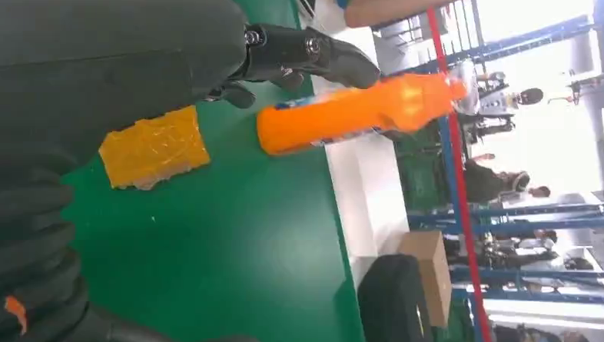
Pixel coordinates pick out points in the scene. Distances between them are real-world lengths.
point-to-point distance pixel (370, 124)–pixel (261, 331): 30.0 centimeters
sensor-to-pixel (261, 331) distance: 42.8 centimeters
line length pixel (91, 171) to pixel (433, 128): 226.7 centimeters
